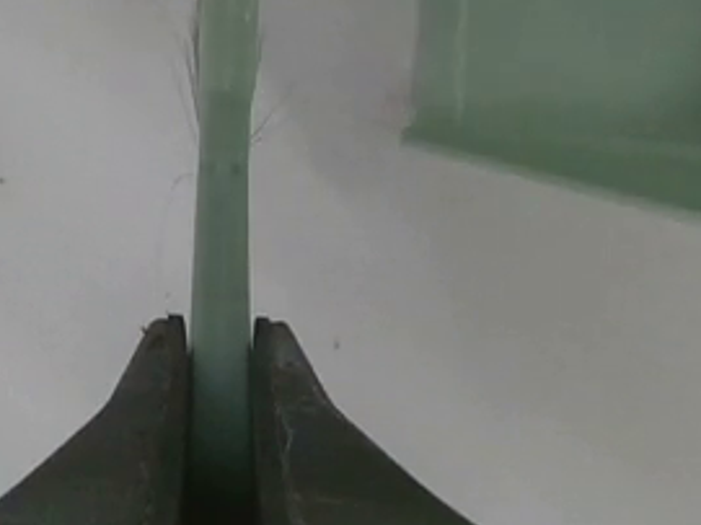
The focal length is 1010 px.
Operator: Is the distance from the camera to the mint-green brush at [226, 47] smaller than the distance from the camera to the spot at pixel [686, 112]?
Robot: yes
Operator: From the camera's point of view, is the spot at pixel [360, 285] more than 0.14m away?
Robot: yes
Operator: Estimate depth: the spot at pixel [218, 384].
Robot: around 0.119m
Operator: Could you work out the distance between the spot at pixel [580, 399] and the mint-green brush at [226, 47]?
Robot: around 0.192m
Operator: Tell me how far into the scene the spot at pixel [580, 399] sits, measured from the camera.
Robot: around 0.319m
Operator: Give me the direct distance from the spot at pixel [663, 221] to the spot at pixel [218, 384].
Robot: around 0.189m
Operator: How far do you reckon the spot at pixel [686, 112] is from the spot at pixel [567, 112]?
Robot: around 0.031m
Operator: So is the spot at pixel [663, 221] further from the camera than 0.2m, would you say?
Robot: yes
